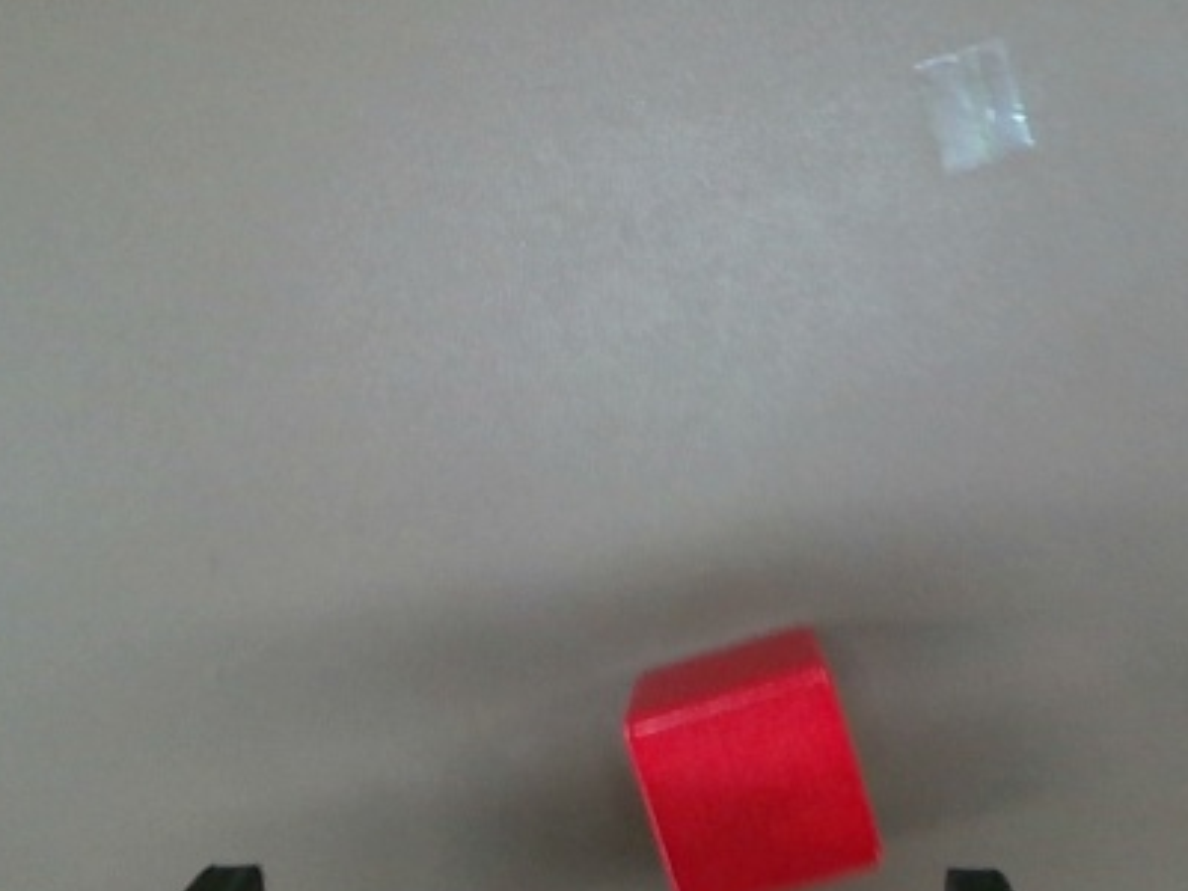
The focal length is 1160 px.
[request] the depth at the red block at pixel (735, 732)? Roughly is fine.
[reply] 10 inches
[request] What's the actual width across the red block at pixel (735, 732)? Roughly is fine.
[reply] 2 inches
